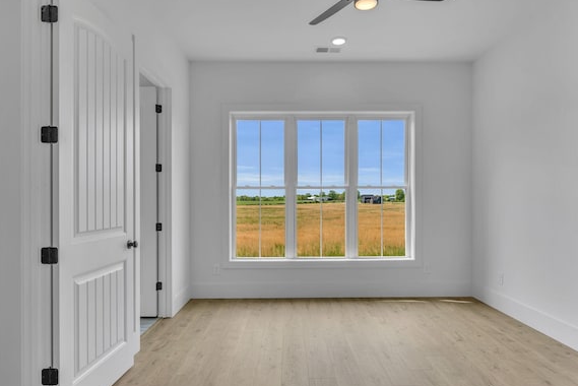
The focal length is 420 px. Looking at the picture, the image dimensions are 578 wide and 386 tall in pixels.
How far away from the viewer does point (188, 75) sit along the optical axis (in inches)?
197

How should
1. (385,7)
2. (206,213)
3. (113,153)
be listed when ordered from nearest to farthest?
(113,153) → (385,7) → (206,213)

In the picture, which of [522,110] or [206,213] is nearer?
[522,110]

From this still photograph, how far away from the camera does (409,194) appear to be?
5187 millimetres

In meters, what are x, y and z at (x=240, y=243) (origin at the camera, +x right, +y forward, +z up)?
(-0.60, 5.18, -0.62)

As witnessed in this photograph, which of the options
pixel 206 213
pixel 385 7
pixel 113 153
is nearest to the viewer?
pixel 113 153

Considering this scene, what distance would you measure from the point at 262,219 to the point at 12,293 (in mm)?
3122

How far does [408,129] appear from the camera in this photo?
5.22 m

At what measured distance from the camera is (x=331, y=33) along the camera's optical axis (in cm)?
420

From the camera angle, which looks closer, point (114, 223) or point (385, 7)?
point (114, 223)

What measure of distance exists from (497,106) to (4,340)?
4.74 meters

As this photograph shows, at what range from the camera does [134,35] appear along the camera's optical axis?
3140 millimetres

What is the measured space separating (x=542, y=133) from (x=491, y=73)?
3.99 ft

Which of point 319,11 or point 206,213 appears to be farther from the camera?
point 206,213

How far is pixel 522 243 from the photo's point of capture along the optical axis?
4051 millimetres

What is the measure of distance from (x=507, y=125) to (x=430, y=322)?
2165 millimetres

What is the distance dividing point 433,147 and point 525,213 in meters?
1.42

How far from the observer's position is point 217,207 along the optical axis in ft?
16.5

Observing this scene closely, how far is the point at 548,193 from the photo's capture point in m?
3.66

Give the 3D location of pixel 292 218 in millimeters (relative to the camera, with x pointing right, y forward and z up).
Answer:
(39, 5171, -319)

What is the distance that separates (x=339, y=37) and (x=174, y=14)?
5.35 ft

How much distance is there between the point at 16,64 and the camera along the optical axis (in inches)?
90.6

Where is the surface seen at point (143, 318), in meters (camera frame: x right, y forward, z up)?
(-1.46, 4.23, -1.26)
